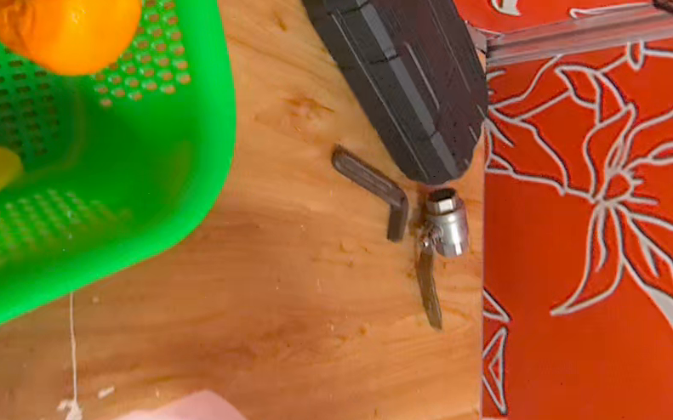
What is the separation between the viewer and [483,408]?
0.84 m

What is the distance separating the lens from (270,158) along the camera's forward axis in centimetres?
46.3

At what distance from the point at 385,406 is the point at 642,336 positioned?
357 millimetres

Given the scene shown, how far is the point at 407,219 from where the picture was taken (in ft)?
2.03

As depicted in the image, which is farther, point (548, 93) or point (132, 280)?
point (548, 93)

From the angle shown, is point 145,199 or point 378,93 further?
point 378,93

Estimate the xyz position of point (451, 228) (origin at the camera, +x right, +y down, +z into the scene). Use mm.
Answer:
(126, 17, 624)

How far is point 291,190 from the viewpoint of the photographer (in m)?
0.48

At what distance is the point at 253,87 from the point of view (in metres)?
0.45

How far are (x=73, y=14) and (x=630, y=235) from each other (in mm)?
693

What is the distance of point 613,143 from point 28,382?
70.7 cm

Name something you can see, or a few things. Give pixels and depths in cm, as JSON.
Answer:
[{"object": "black case", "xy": [392, 42], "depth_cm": 48.0}]

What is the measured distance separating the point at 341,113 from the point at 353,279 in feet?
0.48

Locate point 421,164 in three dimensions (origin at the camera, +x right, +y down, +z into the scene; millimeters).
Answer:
(86, -44, 570)

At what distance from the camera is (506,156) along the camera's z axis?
84.2 cm

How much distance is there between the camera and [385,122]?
1.793ft

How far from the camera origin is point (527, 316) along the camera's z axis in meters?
0.81

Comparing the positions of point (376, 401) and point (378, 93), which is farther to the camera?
point (376, 401)
